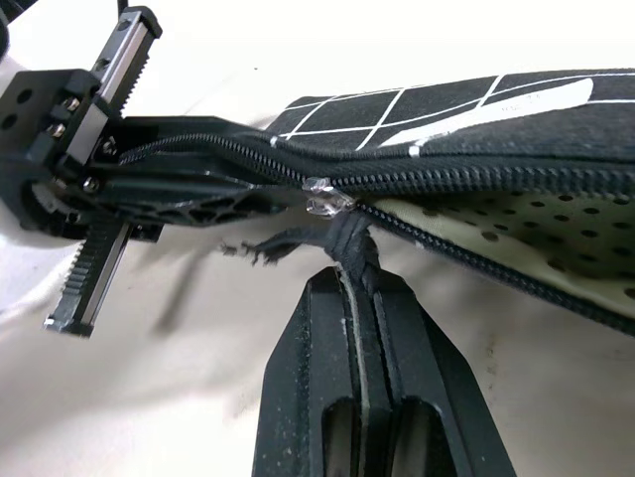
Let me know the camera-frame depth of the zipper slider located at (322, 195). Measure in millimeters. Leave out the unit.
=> 82
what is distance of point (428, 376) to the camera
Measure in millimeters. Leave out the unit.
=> 61
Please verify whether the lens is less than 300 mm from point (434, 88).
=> Yep
